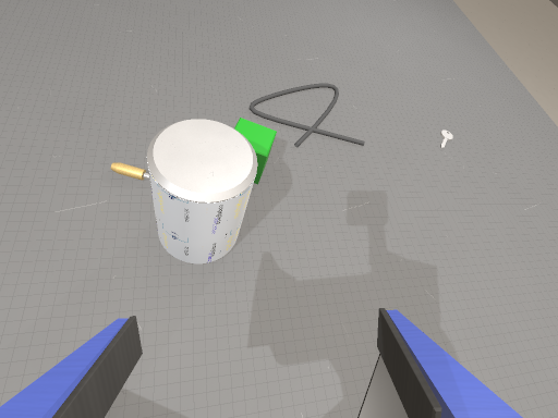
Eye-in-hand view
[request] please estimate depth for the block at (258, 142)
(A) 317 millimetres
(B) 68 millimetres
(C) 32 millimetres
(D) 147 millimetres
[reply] (A) 317 millimetres
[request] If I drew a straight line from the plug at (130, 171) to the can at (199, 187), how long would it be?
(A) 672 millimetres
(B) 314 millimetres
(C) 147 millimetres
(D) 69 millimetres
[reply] (C) 147 millimetres
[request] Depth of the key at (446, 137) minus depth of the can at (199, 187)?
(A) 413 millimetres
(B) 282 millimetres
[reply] (B) 282 millimetres
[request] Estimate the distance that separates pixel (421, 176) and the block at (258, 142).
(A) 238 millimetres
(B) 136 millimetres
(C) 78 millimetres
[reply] (A) 238 millimetres
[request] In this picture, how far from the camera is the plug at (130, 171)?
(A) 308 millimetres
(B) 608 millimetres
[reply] (A) 308 millimetres
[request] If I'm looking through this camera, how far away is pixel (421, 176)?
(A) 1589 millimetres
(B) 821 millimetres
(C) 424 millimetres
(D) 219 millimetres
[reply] (C) 424 millimetres
